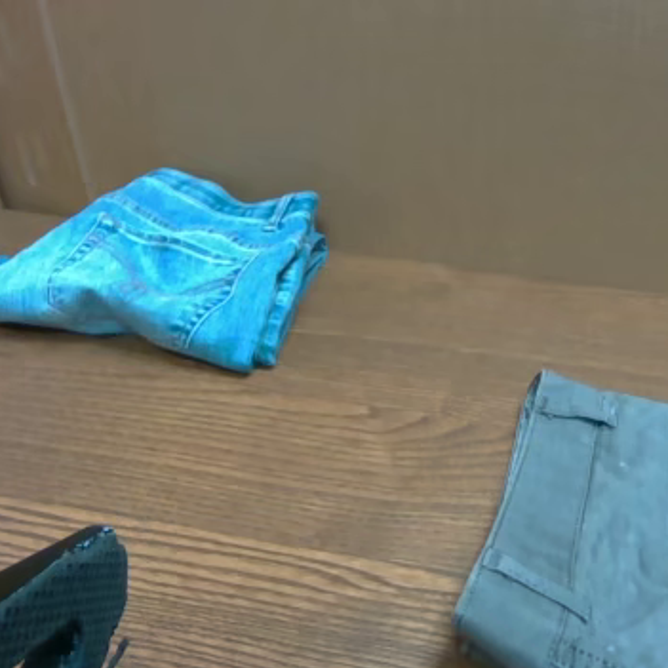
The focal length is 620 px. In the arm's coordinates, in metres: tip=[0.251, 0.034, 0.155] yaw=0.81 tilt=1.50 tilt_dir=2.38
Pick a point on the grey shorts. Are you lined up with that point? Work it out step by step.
Grey shorts: at (651, 478)
Going straight down, the gripper lands: below the image
Offset right in the image: about 0.142 m
Offset up in the image: about 0.196 m
Image right, in the arm's axes = (cos(yaw), sin(yaw)) = (cos(0.81), sin(0.81)) = (0.689, 0.724)
Image up, in the arm's axes = (-sin(yaw), cos(yaw)) = (-0.724, 0.689)
Move = offset right * image right + offset up * image up = 0.142 * (0.689, 0.724) + 0.196 * (-0.724, 0.689) = (-0.044, 0.238) m
Target = tip + move = (0.251, 0.034) + (-0.044, 0.238) = (0.207, 0.272) m
Distance to move = sqrt((-0.044)^2 + 0.238^2) = 0.242 m
Lined up (within 0.02 m)? 0.242 >= 0.02, so no
